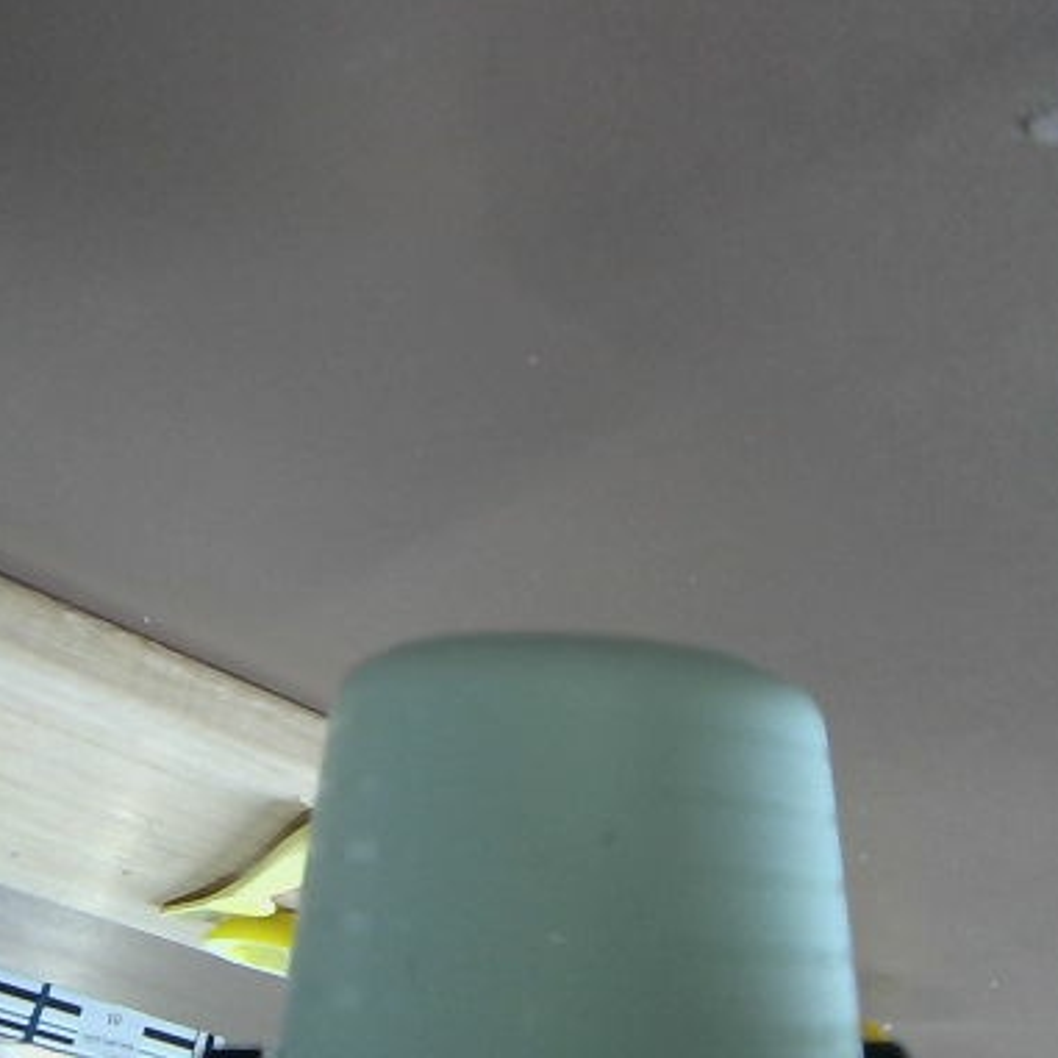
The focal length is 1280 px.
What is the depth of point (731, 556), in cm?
23.8
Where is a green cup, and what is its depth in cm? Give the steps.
Location: (578, 842)
Edges: (312, 846), (837, 846)
Size in the image = 837 - 312 = 525 px
Real size ≈ 5.3 cm
Distance = focal length * real size / size in the image = 1280 * 5.3 / 525 = 12.9 cm
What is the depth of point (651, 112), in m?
0.15
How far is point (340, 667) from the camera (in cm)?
31.1
